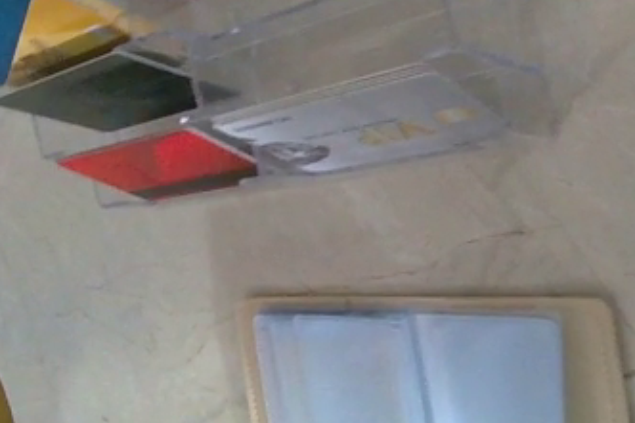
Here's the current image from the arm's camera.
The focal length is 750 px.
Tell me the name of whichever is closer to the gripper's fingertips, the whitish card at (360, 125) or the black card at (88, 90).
the whitish card
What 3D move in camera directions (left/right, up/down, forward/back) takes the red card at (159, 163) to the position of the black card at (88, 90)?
0.019 m to the left, 0.027 m up, 0.024 m back
